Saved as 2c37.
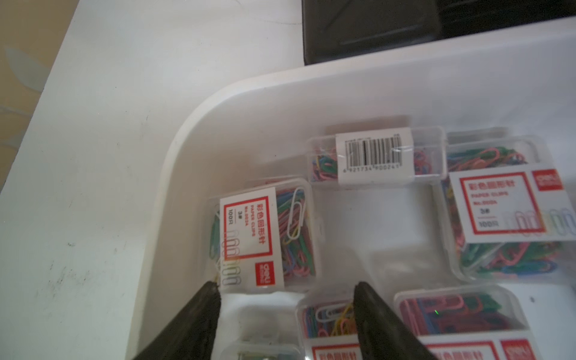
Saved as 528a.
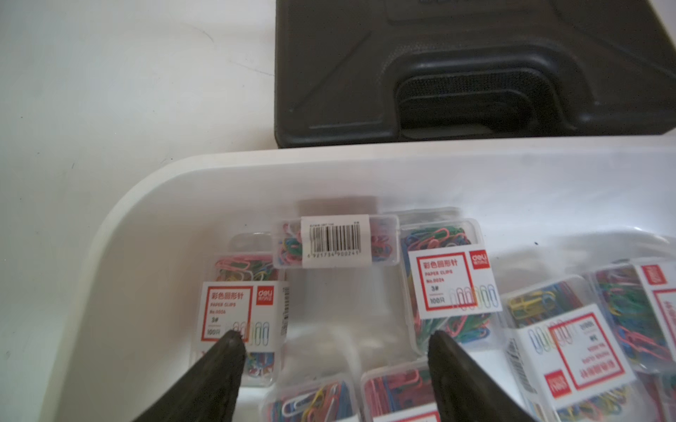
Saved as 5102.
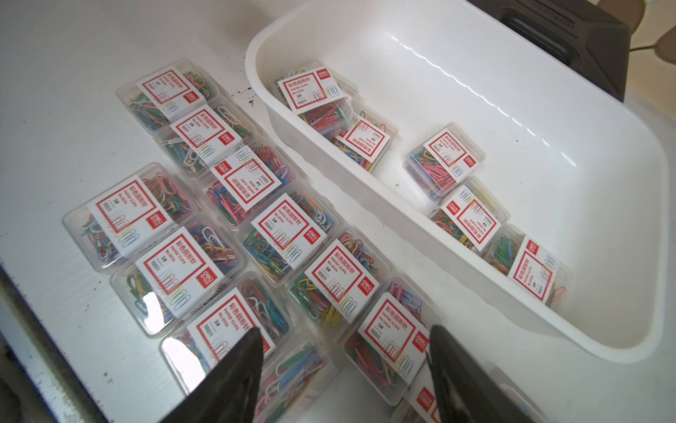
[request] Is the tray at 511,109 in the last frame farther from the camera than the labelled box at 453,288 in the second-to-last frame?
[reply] yes
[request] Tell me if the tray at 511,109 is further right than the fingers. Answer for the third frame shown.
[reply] yes
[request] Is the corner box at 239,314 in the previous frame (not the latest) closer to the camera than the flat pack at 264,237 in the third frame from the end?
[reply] no
